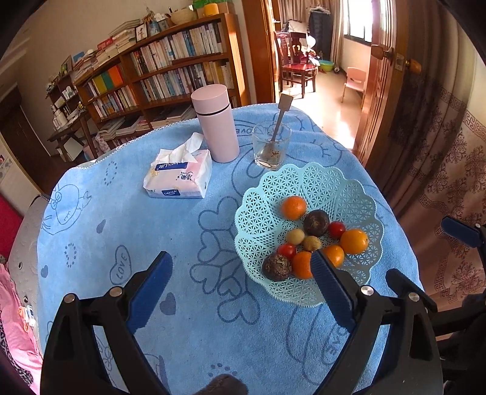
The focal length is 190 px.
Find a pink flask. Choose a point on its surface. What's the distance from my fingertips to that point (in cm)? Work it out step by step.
Where the fingertips would meet: at (240, 249), depth: about 13.1 cm
Pink flask: at (215, 123), depth: about 31.3 cm
Ahead = object depth - fingertip depth = 31.3 - 13.1 = 18.2 cm
Right of the fingertips: about -4.6 cm
Down from the fingertips: about -17.3 cm
Total distance = sqrt(ahead^2 + right^2 + down^2) = sqrt(18.2^2 + (-4.6)^2 + (-17.3)^2) = 25.5 cm
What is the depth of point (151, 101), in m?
1.22
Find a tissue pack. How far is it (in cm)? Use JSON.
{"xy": [179, 176], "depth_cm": 32.2}
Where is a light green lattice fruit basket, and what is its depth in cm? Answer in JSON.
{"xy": [264, 210], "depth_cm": 29.6}
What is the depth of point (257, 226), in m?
0.28
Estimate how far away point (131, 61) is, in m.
0.92
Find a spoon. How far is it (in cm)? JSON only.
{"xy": [271, 146], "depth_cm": 31.7}
